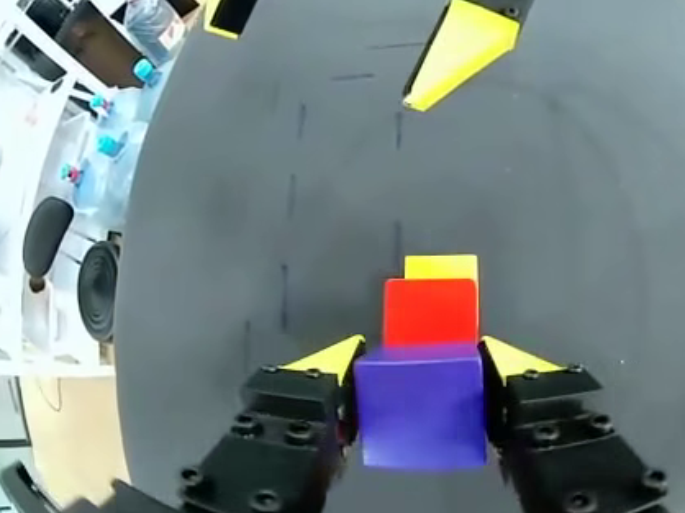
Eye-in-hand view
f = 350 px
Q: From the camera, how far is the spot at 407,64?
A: It's 25.6 cm away.
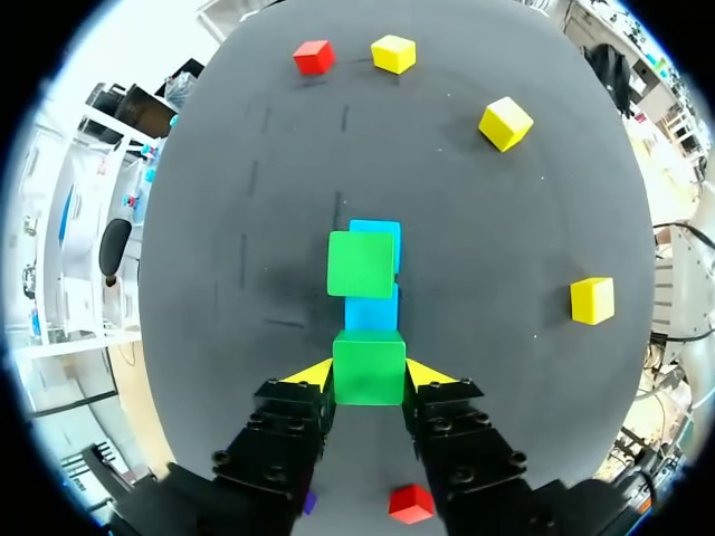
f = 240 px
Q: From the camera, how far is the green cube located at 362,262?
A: It's 10.4 cm away.
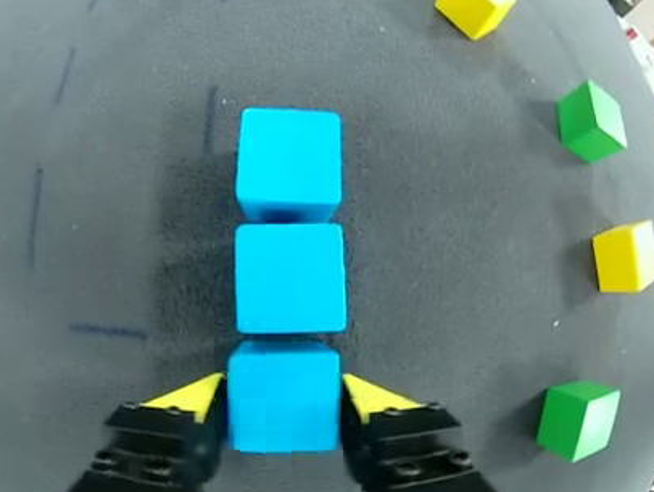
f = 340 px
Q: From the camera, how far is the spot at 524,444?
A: It's 12.4 cm away.
